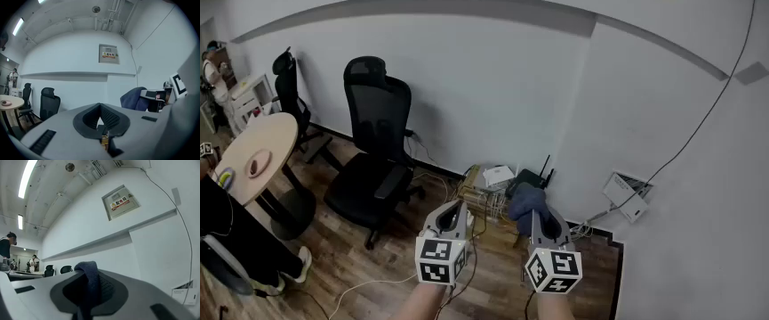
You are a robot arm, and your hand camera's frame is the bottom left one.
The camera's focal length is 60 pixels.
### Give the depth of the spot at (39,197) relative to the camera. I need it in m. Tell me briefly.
The z-distance from the camera to the spot at (39,197) is 1.3 meters.

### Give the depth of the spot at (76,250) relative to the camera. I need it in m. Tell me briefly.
The z-distance from the camera to the spot at (76,250) is 1.4 meters.

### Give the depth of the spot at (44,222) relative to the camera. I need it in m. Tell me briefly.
The z-distance from the camera to the spot at (44,222) is 2.3 meters.

